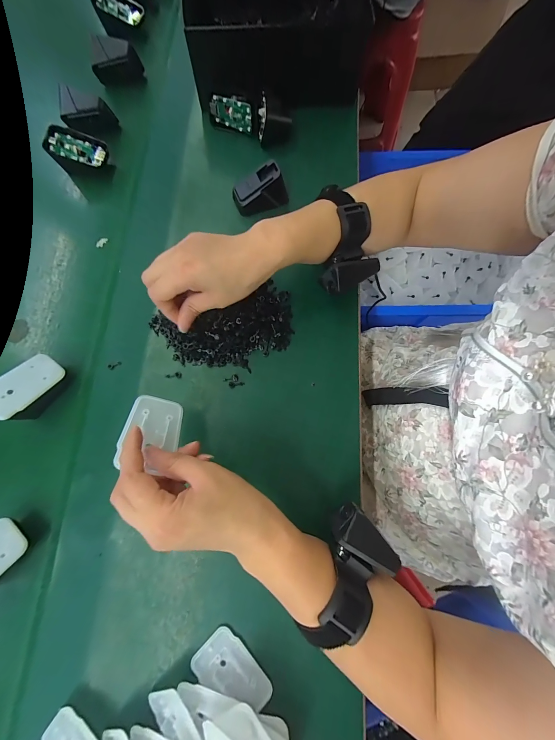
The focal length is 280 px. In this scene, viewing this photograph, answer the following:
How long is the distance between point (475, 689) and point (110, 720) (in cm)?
28.9

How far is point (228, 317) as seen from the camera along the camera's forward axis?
0.32 meters

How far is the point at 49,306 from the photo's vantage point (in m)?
0.34

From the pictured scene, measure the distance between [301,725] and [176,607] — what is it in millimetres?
142

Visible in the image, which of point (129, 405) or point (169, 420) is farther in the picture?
point (129, 405)

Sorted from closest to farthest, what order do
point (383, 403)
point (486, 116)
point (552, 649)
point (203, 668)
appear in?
point (552, 649) → point (203, 668) → point (383, 403) → point (486, 116)

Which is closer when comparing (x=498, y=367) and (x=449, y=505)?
(x=498, y=367)

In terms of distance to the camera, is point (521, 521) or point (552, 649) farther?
point (521, 521)

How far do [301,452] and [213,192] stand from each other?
36.2 centimetres

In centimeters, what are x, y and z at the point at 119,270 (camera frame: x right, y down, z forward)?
(-19.7, -12.4, 34.7)

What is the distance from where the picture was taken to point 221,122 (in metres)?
0.39

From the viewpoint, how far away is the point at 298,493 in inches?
11.01

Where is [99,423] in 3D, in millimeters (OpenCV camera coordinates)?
(-195, 58, 303)

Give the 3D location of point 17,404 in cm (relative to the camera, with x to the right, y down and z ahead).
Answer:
(-25.2, 3.4, 26.9)

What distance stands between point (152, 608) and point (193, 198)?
0.47 metres

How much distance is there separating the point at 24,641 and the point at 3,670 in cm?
2.5

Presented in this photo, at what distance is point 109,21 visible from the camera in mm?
418

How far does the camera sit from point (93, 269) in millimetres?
347

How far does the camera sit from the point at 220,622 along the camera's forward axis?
0.26 metres

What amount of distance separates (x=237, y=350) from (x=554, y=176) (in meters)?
0.28

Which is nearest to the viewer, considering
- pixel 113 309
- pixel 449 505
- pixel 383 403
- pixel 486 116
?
pixel 449 505

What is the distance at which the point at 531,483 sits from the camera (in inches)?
7.67

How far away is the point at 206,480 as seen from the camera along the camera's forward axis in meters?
0.20
